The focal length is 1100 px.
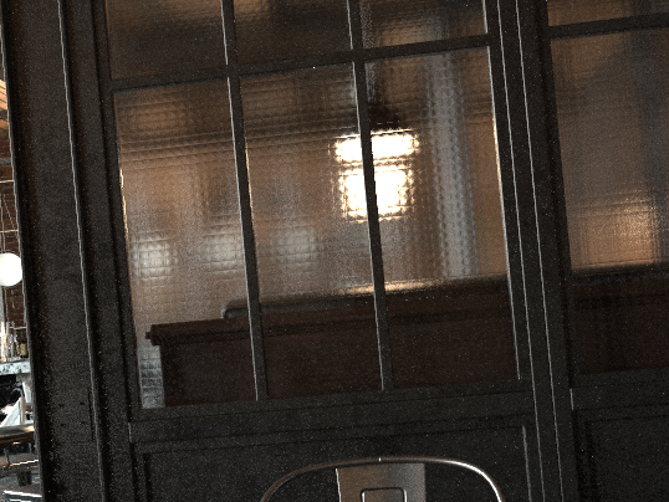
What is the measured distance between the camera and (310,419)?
2.70 m

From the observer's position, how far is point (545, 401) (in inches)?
106

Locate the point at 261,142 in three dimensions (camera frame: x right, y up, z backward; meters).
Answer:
(-0.18, 0.27, -2.76)

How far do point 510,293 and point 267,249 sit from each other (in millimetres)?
598

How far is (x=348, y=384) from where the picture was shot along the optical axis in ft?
8.94

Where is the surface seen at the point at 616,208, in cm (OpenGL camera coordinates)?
(67, 10, -272)

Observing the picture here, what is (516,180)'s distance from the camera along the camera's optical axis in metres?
2.71

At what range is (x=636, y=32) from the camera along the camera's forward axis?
2.74 metres

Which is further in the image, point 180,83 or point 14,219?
point 14,219

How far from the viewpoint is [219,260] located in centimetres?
275

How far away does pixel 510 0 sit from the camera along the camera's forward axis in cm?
273

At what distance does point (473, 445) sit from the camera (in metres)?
2.70

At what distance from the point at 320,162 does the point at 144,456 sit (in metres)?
0.86

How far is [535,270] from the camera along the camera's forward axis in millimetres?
2698

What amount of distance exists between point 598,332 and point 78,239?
130 cm

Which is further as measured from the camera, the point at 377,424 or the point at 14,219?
the point at 14,219

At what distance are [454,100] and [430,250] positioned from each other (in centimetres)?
37

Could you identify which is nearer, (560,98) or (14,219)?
(560,98)

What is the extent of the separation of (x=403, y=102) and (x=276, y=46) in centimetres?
34

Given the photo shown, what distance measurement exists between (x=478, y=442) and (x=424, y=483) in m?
0.60

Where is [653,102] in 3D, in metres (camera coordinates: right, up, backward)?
(0.75, 0.35, -2.73)
